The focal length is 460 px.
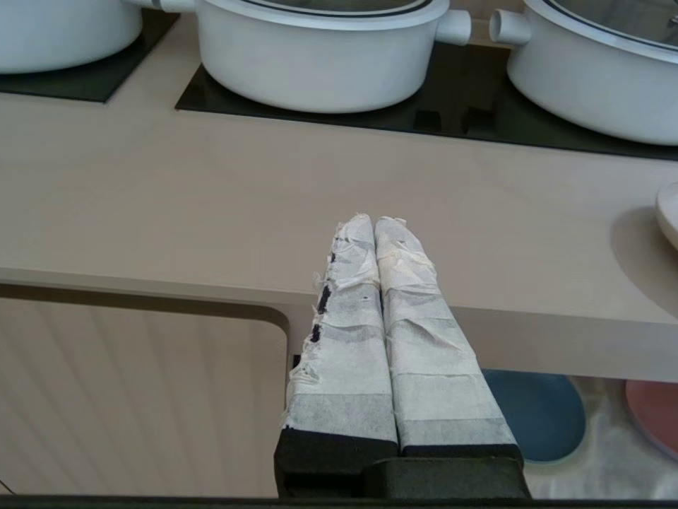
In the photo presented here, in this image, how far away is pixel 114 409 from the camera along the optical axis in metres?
0.470

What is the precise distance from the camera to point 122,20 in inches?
23.68

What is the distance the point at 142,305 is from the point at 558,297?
342mm

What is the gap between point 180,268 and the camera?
35.2 centimetres

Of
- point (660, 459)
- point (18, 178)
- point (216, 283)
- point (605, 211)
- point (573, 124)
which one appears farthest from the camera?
point (660, 459)

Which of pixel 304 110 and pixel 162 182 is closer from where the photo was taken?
pixel 162 182

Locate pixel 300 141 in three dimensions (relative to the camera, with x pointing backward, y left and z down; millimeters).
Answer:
(-516, 43, -127)

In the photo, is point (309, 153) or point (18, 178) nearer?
point (18, 178)

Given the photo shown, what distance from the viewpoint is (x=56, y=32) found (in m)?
0.537

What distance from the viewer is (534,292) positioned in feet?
1.251

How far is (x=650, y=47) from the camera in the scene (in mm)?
523

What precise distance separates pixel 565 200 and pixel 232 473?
51.6cm

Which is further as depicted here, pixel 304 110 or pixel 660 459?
pixel 660 459

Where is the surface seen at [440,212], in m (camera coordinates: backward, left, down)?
(-0.449, -0.099, -0.041)

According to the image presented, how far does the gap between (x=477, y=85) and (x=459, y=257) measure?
39.9 centimetres

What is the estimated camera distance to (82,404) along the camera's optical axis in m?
0.464

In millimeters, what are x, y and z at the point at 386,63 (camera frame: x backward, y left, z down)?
(-535, -55, -223)

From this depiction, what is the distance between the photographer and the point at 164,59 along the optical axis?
0.635 m

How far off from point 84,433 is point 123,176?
0.300 m

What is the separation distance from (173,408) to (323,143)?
12.86 inches

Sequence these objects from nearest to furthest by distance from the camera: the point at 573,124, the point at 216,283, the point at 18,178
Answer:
the point at 216,283 < the point at 18,178 < the point at 573,124

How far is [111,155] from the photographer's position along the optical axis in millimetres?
455

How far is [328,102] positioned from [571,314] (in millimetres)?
352
